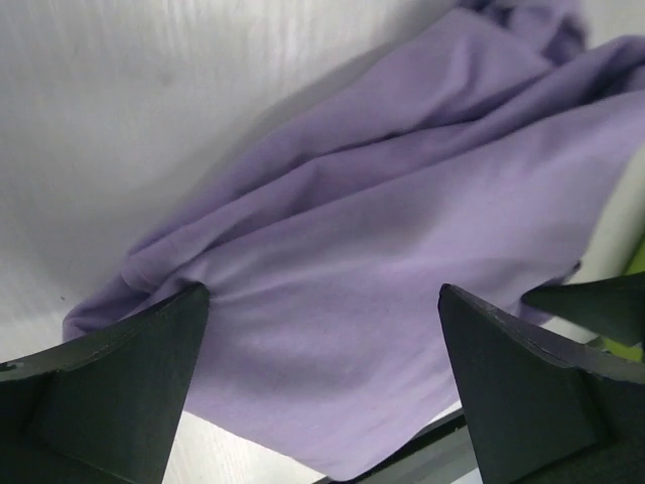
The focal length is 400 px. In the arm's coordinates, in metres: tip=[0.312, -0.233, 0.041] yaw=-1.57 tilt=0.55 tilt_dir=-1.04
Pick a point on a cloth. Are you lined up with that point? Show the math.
Cloth: pixel (333, 282)
Going straight down, the gripper lands at: (303, 278)
Error right in the image ≈ 0.016 m
Error up in the image ≈ -0.011 m
Image right, in the arm's axes = (cos(yaw), sin(yaw)) = (cos(-1.57), sin(-1.57)) = (0.001, -1.000)
Image up, in the arm's axes = (-sin(yaw), cos(yaw)) = (1.000, 0.001)
Move = error right × image right + error up × image up = 0.016 × (0.001, -1.000) + (-0.011) × (1.000, 0.001) = (-0.011, -0.016) m
Goal = tip + move = (0.312, -0.233) + (-0.011, -0.016) = (0.301, -0.249) m
Length of the move = √((-0.011)² + (-0.016)²) = 0.019 m
Lined up (within 0.02 m)? 0.019 < 0.02, so yes
